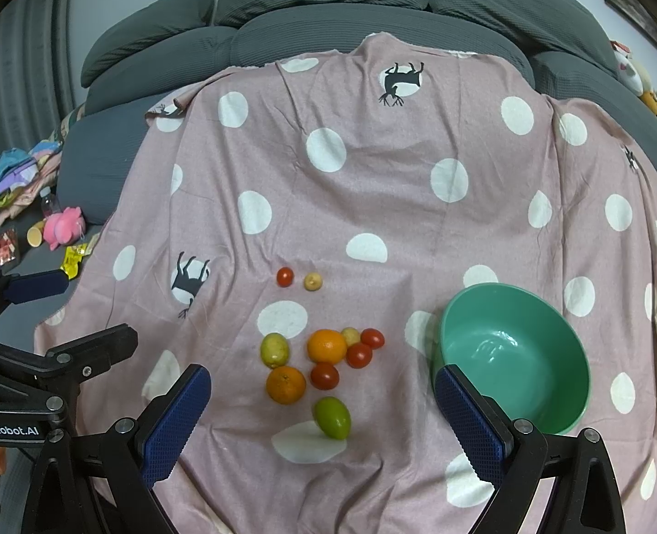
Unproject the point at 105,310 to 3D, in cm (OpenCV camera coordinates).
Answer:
(-38.3, 6.8, 37.1)

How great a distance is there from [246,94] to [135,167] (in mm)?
275

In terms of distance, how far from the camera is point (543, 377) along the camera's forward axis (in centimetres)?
27.1

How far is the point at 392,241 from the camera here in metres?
0.463

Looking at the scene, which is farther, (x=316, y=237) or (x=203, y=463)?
(x=316, y=237)

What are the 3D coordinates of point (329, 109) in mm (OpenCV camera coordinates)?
(3, -248, 396)

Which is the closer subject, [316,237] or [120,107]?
[316,237]

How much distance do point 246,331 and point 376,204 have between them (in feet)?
0.902

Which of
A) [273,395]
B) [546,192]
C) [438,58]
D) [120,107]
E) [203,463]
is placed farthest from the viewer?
[120,107]

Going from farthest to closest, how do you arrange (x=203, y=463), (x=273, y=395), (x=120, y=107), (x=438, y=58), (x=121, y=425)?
(x=120, y=107) → (x=438, y=58) → (x=273, y=395) → (x=203, y=463) → (x=121, y=425)

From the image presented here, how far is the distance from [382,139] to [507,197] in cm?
23.6

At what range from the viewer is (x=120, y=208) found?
45.0 cm

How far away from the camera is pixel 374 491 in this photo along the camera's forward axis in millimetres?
176

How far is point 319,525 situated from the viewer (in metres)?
0.164

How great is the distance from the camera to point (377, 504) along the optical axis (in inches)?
6.73

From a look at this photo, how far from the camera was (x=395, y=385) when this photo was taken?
0.901 feet

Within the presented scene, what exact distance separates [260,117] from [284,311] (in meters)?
0.321

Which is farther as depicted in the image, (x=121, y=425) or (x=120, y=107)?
(x=120, y=107)

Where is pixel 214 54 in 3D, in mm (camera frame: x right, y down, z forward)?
(-274, -533, 511)

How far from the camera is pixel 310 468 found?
0.201m

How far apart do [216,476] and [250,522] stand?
53 mm

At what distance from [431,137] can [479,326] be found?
28.4 cm

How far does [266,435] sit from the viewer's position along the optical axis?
0.743 feet
